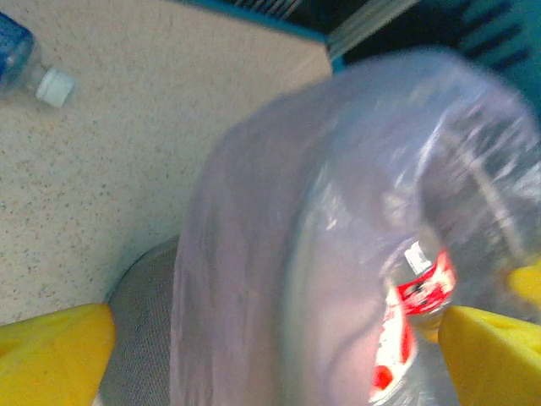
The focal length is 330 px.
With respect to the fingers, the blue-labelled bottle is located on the left.
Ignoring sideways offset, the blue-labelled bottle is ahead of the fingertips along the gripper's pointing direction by 22 cm.
